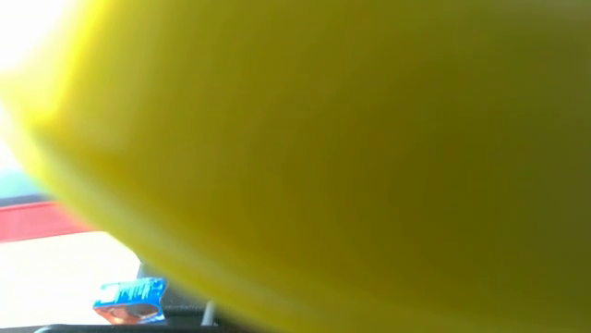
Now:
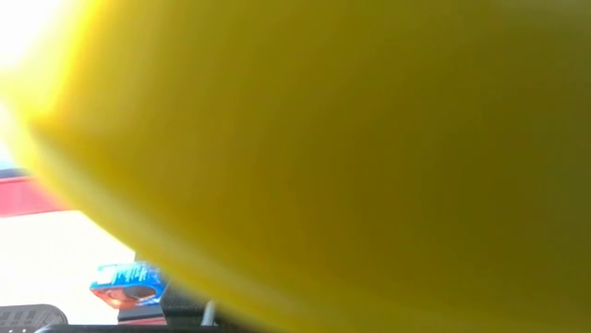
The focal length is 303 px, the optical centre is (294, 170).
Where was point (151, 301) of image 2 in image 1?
[153, 318]
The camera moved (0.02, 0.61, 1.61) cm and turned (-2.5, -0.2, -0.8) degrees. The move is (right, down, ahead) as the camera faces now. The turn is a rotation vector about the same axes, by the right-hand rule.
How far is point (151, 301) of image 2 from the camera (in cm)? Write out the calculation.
In image 1: (153, 318)
Lens distortion: small
Corrected for the turn = (153, 318) rotated by (2.5, 0.2, 0.8) degrees = (155, 300)
Parallax in x = 155 - 151 = 4 px, too small to triangulate
Estimated depth ≈ 53.1 cm
